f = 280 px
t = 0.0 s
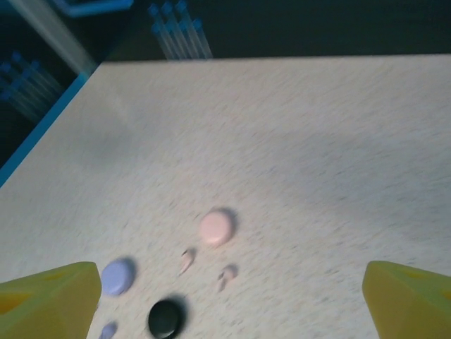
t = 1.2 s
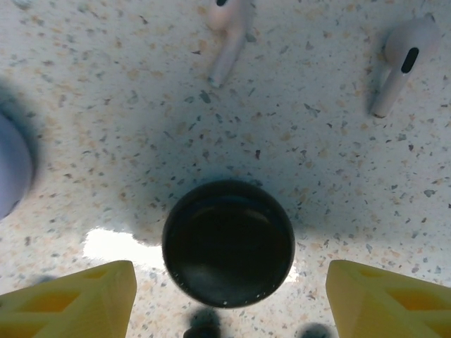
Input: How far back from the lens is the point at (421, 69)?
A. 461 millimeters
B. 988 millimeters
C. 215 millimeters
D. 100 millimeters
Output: D. 100 millimeters
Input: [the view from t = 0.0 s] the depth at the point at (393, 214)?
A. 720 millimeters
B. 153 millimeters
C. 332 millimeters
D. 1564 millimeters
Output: C. 332 millimeters
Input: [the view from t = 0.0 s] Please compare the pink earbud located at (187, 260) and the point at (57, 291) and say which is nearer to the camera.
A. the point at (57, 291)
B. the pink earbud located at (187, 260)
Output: A. the point at (57, 291)
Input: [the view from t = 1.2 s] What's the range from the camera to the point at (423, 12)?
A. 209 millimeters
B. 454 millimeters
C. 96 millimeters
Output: C. 96 millimeters
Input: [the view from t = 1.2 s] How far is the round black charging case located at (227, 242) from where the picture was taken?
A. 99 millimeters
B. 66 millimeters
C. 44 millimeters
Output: A. 99 millimeters
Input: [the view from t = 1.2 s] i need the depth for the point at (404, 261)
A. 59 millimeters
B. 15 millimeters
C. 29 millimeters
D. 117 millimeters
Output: D. 117 millimeters
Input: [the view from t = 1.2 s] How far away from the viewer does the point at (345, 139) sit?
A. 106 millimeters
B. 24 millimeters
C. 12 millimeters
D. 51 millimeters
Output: A. 106 millimeters
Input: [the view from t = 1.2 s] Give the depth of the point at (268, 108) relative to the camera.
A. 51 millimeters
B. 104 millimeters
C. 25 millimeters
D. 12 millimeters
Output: B. 104 millimeters
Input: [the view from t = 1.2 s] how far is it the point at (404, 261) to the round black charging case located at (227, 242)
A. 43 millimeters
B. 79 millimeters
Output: B. 79 millimeters
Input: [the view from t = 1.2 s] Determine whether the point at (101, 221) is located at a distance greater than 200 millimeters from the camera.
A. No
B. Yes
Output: A. No
